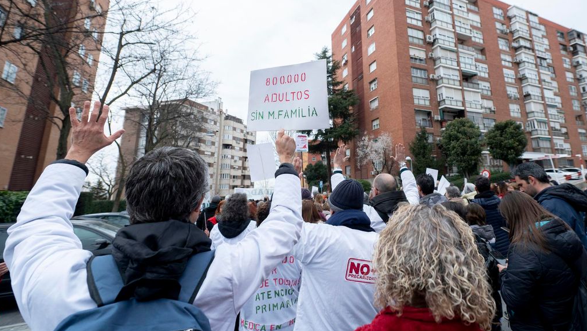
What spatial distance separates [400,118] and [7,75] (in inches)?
1259

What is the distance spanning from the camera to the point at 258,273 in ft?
3.86

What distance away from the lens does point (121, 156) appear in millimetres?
18122

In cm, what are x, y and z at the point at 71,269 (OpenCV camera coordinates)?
(-79, 37, 97)

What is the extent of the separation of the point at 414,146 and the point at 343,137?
8.39m

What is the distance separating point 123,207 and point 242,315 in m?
28.6

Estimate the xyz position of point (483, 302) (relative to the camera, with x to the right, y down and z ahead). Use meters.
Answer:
(0.78, 0.56, 1.13)

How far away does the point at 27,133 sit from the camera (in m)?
17.9

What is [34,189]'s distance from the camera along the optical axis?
3.84 ft

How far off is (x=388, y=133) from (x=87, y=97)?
1127 inches

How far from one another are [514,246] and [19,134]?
24327 mm

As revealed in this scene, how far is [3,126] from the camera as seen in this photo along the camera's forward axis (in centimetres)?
1583

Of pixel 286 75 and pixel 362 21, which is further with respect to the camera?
pixel 362 21

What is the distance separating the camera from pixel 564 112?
137 feet

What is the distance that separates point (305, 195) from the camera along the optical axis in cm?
400

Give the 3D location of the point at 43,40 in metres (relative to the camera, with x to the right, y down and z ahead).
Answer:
(-6.71, -3.34, 7.30)

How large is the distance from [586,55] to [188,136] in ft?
215

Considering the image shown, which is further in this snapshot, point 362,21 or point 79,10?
point 362,21

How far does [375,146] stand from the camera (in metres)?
32.3

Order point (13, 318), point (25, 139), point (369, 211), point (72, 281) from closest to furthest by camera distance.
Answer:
point (72, 281)
point (369, 211)
point (13, 318)
point (25, 139)

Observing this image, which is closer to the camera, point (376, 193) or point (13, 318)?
point (376, 193)

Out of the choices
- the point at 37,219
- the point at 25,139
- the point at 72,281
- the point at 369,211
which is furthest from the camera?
the point at 25,139

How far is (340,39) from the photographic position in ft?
146
